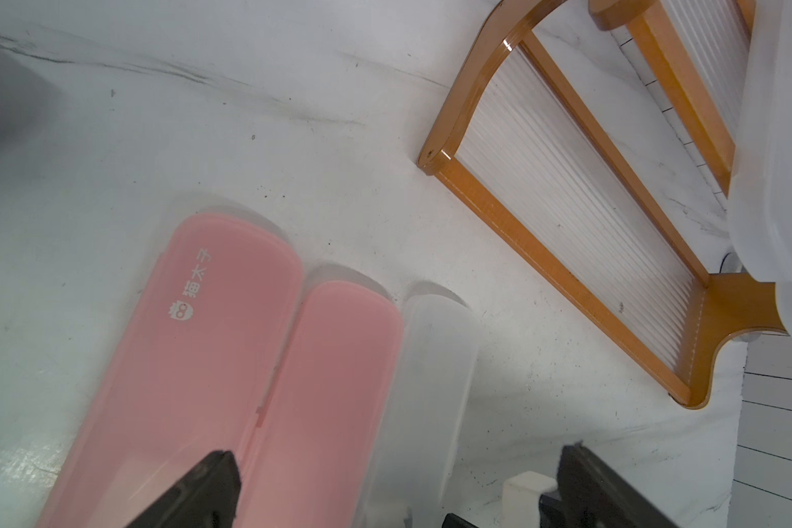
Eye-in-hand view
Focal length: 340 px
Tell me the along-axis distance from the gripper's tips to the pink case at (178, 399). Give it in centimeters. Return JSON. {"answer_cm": 7.9}
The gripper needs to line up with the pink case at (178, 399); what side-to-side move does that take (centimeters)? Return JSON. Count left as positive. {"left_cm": 11.7}
